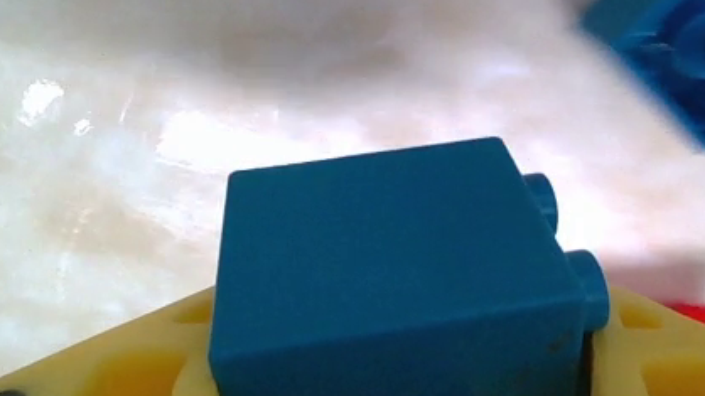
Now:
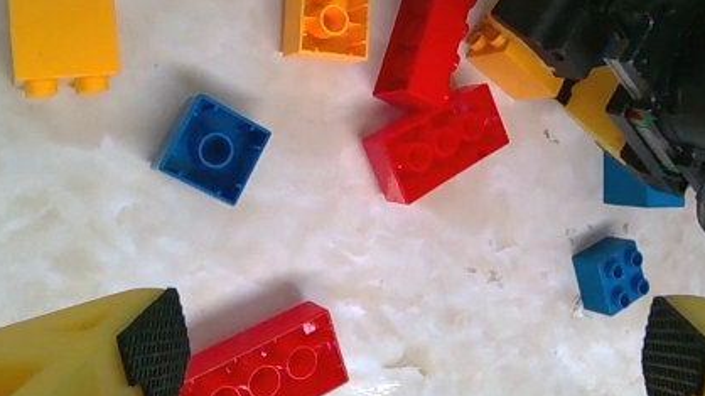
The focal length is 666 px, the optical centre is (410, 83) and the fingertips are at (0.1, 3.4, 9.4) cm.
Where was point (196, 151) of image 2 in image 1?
[676, 33]
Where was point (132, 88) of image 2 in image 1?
out of view
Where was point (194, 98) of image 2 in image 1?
out of view
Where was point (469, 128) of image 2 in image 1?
out of view
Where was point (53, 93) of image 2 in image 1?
out of view
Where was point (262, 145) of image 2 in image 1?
out of view
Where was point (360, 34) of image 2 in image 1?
out of view
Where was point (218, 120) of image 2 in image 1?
out of view
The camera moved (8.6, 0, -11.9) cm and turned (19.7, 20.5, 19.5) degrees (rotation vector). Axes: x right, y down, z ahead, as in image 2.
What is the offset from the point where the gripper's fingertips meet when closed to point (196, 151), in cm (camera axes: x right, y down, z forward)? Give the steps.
Match in image 1: (676, 33)
Lens distortion: small
With the camera's turn undone = (676, 33) rotated by (-19.7, -20.5, -19.5) degrees = (438, 216)
Disparity in x = 438 − 196 = 242 px
Pixels from centre = 438 − 410 = 28 px
Depth = (focal length × move right − pixels from centre × move ahead) / disparity = (666 × 8.6 − 28 × (-11.9)) / 242 = (5727.6 − (-333.2)) / 242 = 6060.8 / 242 = 25.0 cm
Right of the camera = (x − centre x) × depth / focal length = (196 − 410) × 25.0 / 666 = -8.0 cm
Down from the camera = (y − centre y) × depth / focal length = (151 − 83) × 25.0 / 666 = 2.6 cm
Offset = (right, down, depth) − fingertips = (-8.0, 2.6, 25.0) − (0.1, 3.4, 9.4) = (-8.1, -0.8, 15.6) cm
Between the fingers? no
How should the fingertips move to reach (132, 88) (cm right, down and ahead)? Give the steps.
Match in image 1: out of view, so can't triangulate
Depth ≈ 25.5 cm
Right of the camera = (x − centre x) × depth / focal length = (132 − 410) × 25.5 / 666 = -10.6 cm
Down from the camera = (y − centre y) × depth / focal length = (88 − 83) × 25.5 / 666 = 0.2 cm
Offset = (right, down, depth) − fingertips = (-10.6, 0.2, 25.5) − (0.1, 3.4, 9.4) = (-10.7, -3.2, 16.1) cm
Between the fingers? no
